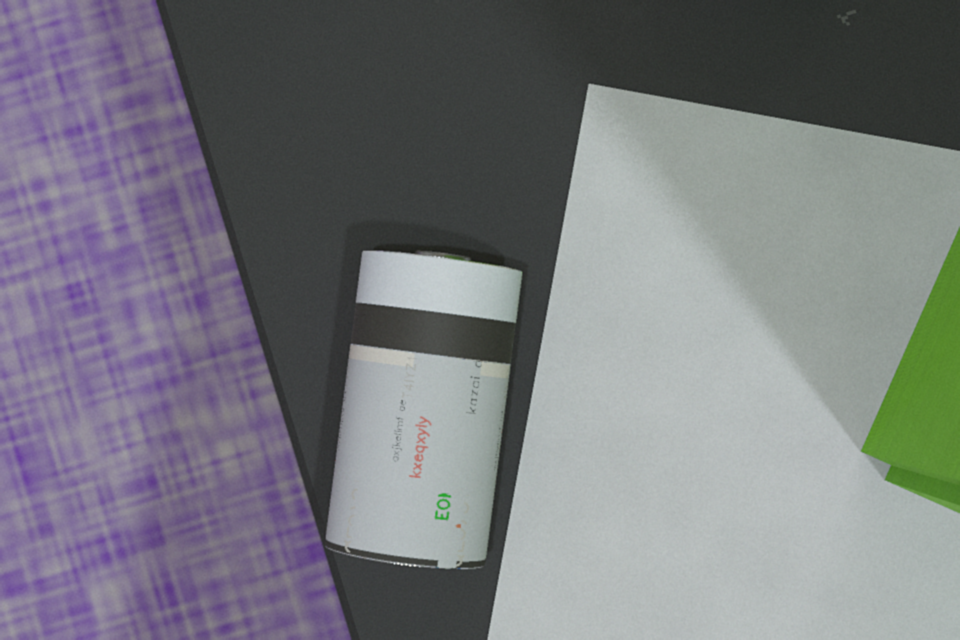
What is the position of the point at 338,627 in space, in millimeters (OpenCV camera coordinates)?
(-80, 174, 1119)

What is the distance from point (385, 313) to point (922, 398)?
0.106 m

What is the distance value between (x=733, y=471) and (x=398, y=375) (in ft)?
0.261

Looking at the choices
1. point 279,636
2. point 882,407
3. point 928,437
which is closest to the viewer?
point 928,437

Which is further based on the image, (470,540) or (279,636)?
(279,636)

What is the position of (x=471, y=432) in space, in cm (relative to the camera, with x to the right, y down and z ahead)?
(-0.2, 2.2, 39.3)

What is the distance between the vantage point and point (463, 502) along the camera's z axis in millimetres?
393

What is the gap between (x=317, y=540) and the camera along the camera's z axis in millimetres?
1120

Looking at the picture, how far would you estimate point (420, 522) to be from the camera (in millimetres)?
390

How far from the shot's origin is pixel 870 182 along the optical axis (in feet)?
1.386

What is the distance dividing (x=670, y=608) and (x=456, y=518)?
0.058 meters

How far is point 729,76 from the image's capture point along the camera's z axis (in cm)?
42.3

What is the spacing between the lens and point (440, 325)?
390 millimetres

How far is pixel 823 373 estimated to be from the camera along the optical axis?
1.385ft

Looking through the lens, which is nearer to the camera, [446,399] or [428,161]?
[446,399]

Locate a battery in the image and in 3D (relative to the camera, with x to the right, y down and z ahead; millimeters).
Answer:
(423,409), at (-11, 18, 390)

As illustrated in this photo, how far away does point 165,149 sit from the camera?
1.123 m
